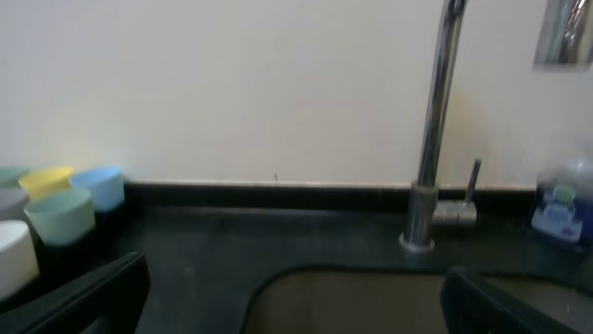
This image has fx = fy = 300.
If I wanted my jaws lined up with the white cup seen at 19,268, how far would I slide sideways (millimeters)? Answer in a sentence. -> Compared with the fingertips, the white cup seen at 19,268 sits off to the side by 318 millimeters to the left.
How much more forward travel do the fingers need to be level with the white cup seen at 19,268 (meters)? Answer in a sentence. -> The gripper's remaining advance to be level with the white cup seen at 19,268 is 0.171 meters.
